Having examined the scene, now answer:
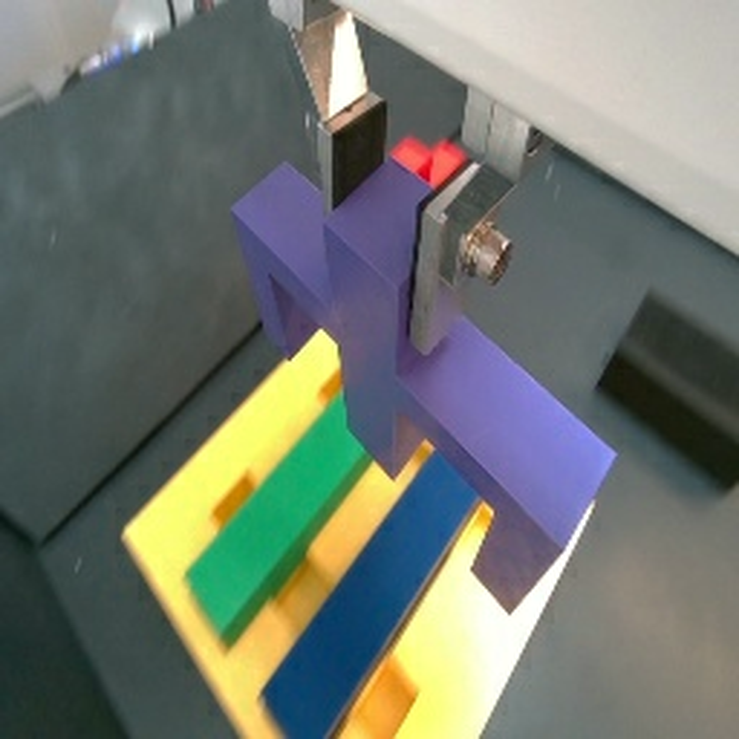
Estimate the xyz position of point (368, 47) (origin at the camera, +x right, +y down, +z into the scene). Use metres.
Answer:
(0.008, -0.277, 0.510)

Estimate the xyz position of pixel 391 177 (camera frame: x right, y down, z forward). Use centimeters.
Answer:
(1.0, -4.7, 14.6)

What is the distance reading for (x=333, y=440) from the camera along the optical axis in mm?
306

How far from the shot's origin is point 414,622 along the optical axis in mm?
281

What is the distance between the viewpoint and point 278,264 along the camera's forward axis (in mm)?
185

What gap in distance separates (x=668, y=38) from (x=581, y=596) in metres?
0.350

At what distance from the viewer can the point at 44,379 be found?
0.350 meters

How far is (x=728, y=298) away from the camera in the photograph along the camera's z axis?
0.468 metres

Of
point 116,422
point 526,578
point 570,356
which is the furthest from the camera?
point 570,356

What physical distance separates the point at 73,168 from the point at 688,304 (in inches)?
22.99

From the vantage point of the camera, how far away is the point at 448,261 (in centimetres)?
11.5

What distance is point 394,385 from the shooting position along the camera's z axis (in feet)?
0.522

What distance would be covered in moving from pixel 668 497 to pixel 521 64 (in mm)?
399

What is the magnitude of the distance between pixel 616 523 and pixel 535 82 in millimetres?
368

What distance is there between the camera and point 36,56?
26.72 inches

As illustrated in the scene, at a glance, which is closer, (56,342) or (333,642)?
(333,642)

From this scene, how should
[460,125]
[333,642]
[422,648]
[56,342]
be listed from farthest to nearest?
[460,125], [56,342], [422,648], [333,642]

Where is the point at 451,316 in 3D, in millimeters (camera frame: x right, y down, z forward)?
(28, -13, 140)

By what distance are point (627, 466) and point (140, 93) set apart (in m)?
0.481

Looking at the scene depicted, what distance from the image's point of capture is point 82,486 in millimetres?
366

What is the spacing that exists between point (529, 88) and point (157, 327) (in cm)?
38.5

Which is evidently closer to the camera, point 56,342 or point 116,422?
point 56,342
